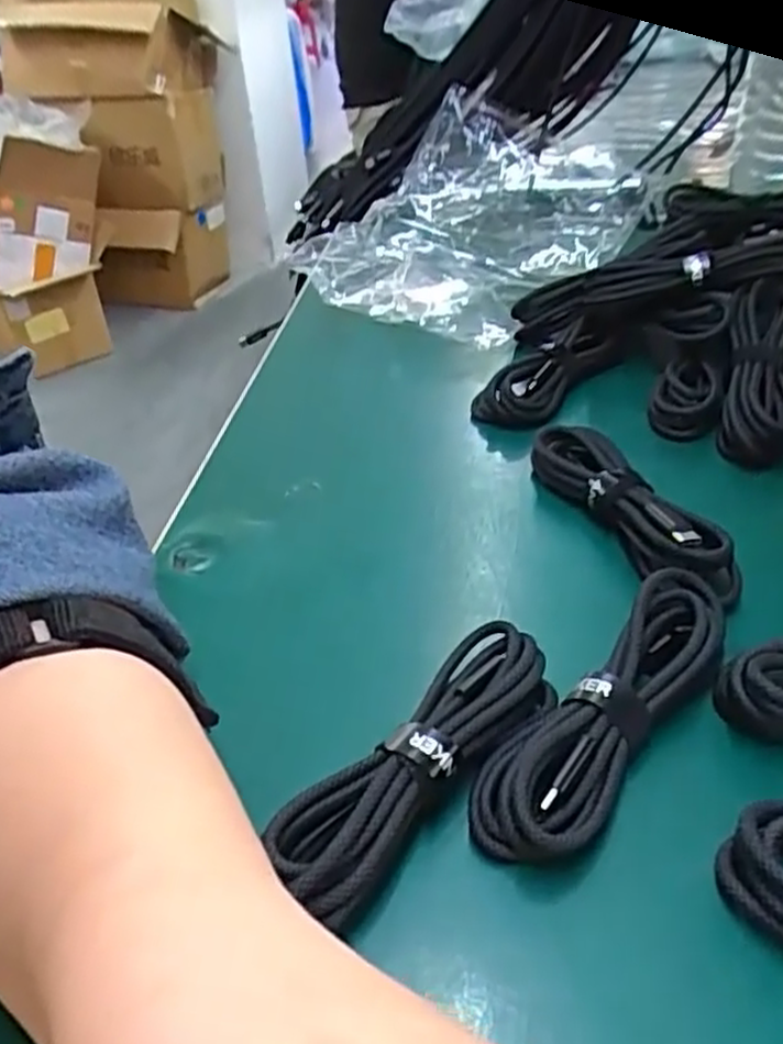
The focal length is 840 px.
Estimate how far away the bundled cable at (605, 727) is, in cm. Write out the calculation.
Endpoints: (717, 597), (489, 857)
Physical span ≈ 10.6 cm
Span in the image = √((717 − 489)² + (857 − 597)²) = 346 px
Depth = focal length × physical span / span in the image = 840 × 10.6 / 346 = 25.7 cm
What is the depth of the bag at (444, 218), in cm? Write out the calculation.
Endpoints: (287, 259), (645, 180)
Physical span ≈ 26.1 cm
Span in the image = √((645 − 287)² + (259 − 180)²) = 367 px
Depth = focal length × physical span / span in the image = 840 × 26.1 / 367 = 59.7 cm
